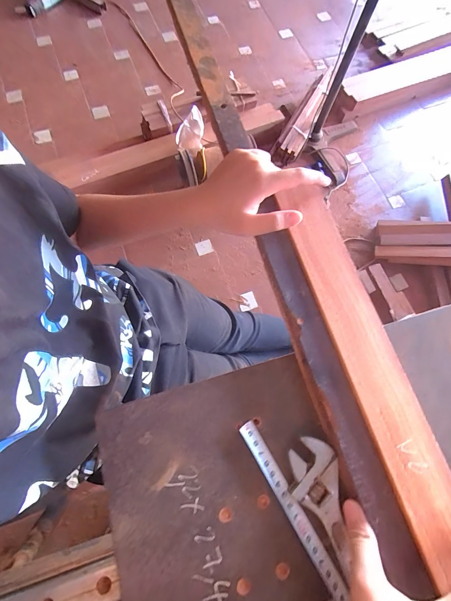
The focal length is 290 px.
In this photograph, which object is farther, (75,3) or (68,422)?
(75,3)

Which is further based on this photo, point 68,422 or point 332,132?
point 332,132

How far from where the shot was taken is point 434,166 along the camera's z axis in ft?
5.059

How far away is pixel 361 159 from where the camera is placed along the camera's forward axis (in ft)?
4.857

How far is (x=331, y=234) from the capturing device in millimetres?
320

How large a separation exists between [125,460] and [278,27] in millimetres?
2426

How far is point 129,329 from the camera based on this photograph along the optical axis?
41.1 cm

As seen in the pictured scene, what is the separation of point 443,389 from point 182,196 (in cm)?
36.9

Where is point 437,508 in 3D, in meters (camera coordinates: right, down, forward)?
(0.181, 0.177, 0.248)

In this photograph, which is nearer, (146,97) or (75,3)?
(146,97)

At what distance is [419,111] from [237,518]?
2251 millimetres

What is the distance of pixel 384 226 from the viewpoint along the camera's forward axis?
1.333 m

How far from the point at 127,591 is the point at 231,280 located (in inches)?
41.68

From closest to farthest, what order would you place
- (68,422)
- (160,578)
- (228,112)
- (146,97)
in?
(160,578)
(68,422)
(228,112)
(146,97)

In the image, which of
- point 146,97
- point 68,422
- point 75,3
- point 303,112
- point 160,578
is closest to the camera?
point 160,578

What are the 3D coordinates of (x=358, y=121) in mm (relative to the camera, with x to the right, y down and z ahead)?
(739, -991, 1580)

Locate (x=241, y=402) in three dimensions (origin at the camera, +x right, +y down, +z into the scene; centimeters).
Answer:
(1.6, 10.3, 28.8)

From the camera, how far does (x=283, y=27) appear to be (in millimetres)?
1776

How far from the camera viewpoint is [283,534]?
260 millimetres

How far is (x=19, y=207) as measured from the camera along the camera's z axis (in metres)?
0.266

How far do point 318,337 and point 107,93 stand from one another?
192.0 centimetres

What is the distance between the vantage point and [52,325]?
298 millimetres

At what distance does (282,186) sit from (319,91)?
1545 mm
